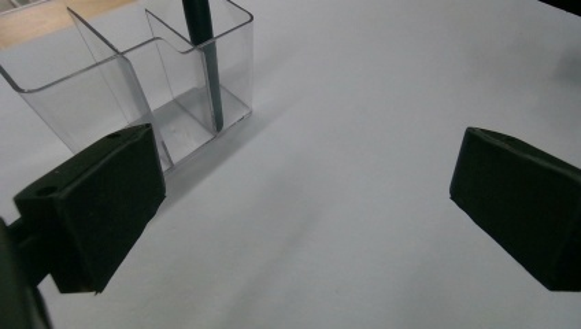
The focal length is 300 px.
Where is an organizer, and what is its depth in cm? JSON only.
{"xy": [110, 74], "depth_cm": 13.6}
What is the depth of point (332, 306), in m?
0.178
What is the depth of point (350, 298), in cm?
18.2
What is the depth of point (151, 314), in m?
0.167
